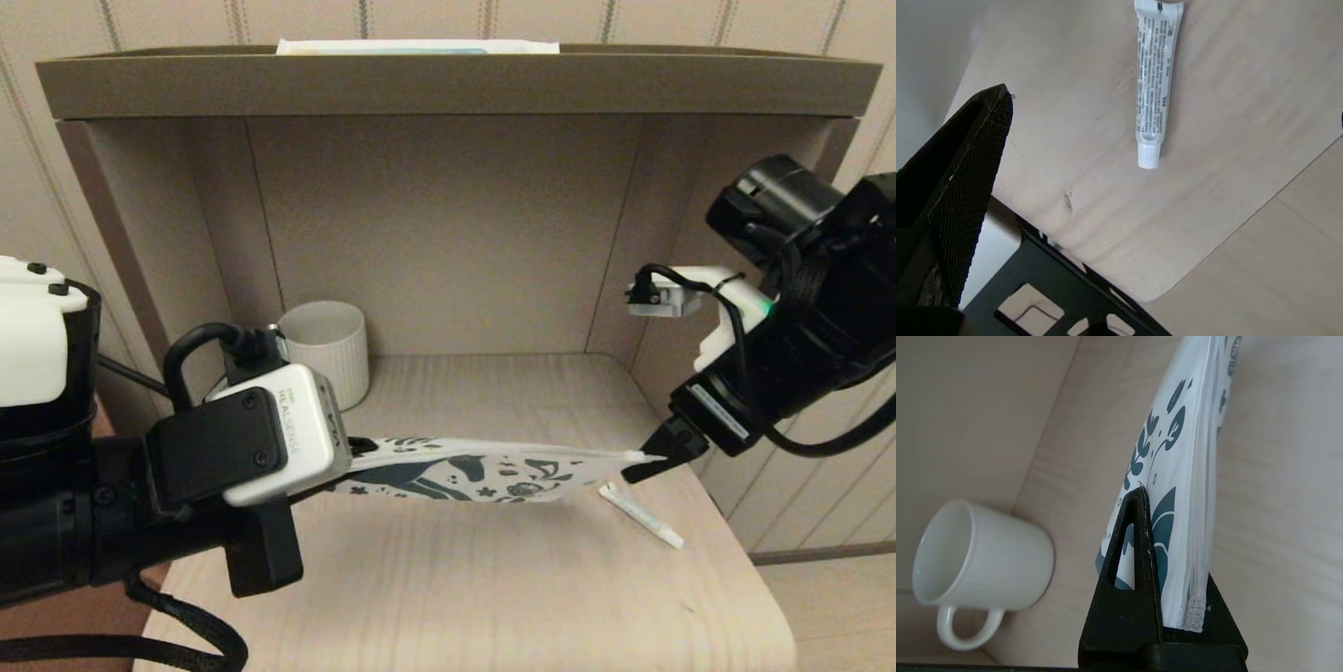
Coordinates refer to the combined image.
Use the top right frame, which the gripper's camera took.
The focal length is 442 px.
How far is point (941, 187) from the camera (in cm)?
8.1
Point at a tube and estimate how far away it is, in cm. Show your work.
Pixel: (1153, 76)
Opposite edges: (1159, 0), (1159, 160)
Span in the image = 160 − 0 = 160 px
True span ≈ 6.9 cm
Distance = focal length × true span ÷ span in the image = 442 × 6.9 ÷ 160 = 19.1 cm
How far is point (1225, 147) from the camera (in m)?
0.19
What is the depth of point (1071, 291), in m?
0.42
